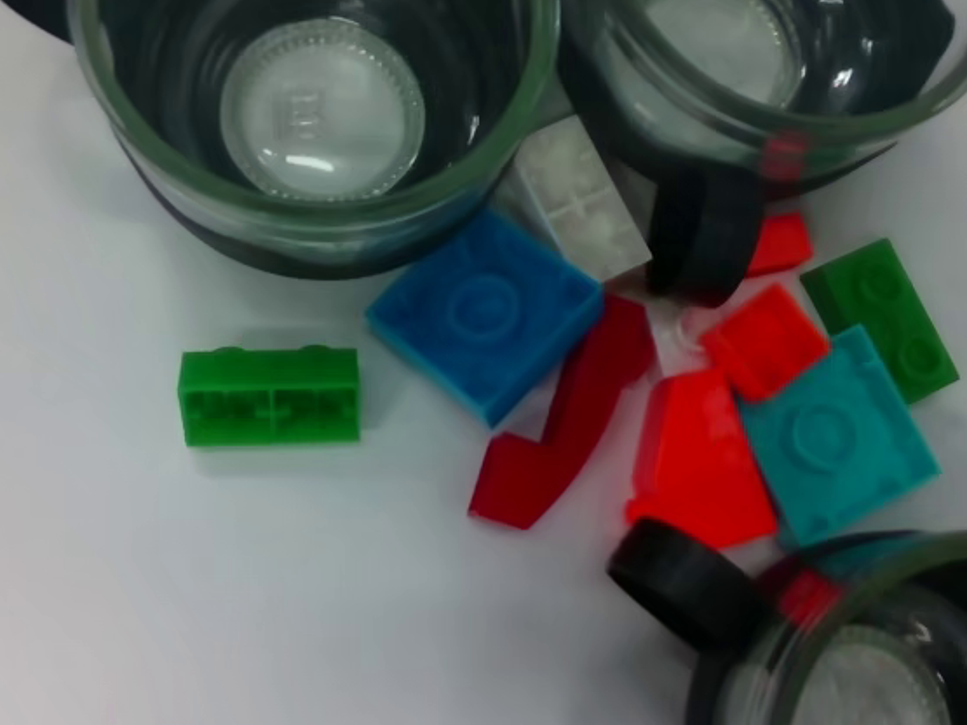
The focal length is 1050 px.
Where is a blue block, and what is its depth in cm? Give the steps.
Position in the image: (485, 312)
Edge pixels: (431, 377), (539, 243)
Span in the image = sqrt((539 - 431)^2 + (377 - 243)^2) = 172 px
True span ≈ 3.3 cm
Distance from the camera = focal length * true span / span in the image = 1050 * 3.3 / 172 = 20.1 cm
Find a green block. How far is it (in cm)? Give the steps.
Position in the image: (267, 394)
Edge pixels: (180, 398), (358, 394)
Span in the image = sqrt((358 - 180)^2 + (398 - 394)^2) = 178 px
True span ≈ 3.1 cm
Distance from the camera = focal length * true span / span in the image = 1050 * 3.1 / 178 = 18.3 cm
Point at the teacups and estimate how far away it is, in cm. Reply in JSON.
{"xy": [317, 82], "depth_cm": 21.4}
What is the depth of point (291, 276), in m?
0.193
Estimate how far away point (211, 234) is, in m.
0.183
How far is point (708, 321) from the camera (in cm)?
20.4
